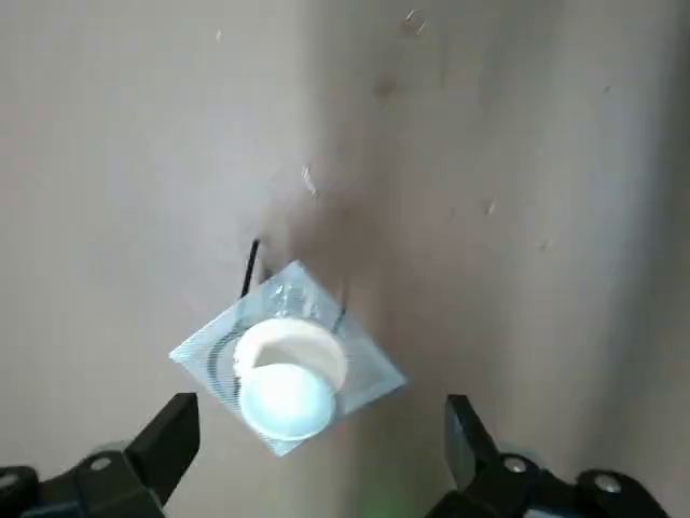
the crucible at (x=286, y=380) to the spot at (x=418, y=359) dist = 22 centimetres
the crucible at (x=286, y=380) vs the spot at (x=418, y=359) nearer camera = The crucible at (x=286, y=380)
the spot at (x=107, y=46) camera depth = 35 centimetres
